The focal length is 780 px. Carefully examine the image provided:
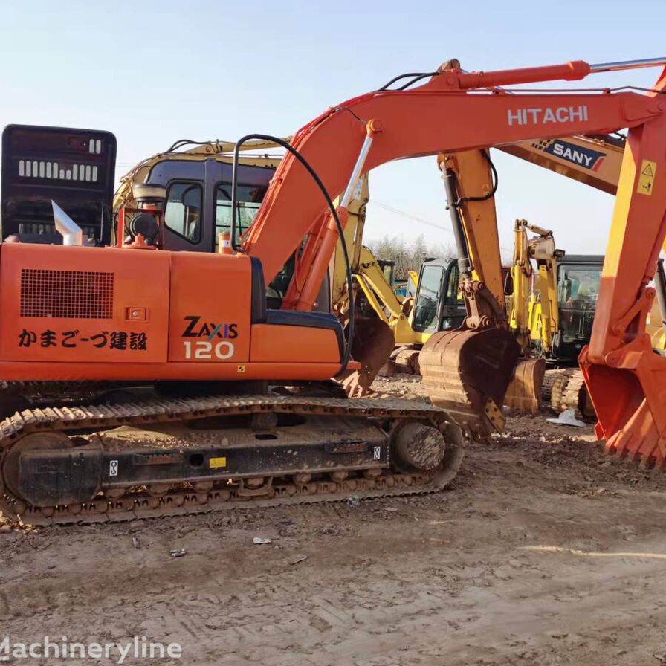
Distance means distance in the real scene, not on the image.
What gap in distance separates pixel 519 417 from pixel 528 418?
4.8 inches

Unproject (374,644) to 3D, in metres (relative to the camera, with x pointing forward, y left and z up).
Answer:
(3.57, -0.19, -1.42)

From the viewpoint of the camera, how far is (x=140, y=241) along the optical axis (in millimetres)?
5514

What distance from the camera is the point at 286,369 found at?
18.6 feet

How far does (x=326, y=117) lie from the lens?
6198mm

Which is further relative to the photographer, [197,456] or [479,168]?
[479,168]

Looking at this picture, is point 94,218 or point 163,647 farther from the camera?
point 94,218

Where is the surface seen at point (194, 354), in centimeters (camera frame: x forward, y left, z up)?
(536, 96, -15)

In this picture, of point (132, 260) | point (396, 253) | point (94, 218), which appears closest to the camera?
point (132, 260)

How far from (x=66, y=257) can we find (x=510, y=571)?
3.42m

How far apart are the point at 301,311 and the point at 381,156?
1500mm

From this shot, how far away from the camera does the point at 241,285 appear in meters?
5.45

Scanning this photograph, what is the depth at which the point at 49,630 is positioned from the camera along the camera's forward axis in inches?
142

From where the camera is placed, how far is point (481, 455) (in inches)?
297

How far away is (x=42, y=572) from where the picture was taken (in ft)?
14.0

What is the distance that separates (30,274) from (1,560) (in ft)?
5.80

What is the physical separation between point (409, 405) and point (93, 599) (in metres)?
2.93

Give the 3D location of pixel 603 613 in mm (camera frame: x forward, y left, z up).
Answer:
(4038, -1397, -1450)

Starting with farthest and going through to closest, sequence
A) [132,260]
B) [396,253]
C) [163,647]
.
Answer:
[396,253] → [132,260] → [163,647]

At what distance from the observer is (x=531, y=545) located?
5095 millimetres

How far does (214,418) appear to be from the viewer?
5.66 metres

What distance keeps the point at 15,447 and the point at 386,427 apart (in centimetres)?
272

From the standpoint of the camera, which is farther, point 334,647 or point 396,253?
point 396,253
